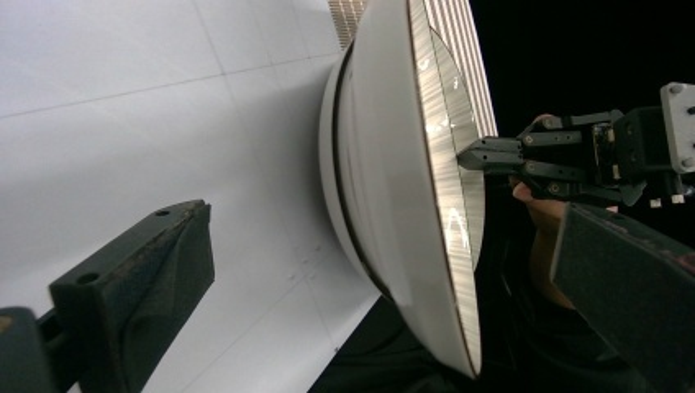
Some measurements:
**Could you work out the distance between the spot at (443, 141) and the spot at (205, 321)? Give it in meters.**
0.214 m.

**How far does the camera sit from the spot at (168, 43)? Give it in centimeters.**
13.4 cm.

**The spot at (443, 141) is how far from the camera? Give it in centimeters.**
28.0 cm.

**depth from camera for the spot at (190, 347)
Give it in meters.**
0.131 m.

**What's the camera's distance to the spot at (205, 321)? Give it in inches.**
5.4 in.

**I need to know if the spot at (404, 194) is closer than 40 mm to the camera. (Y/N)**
N.

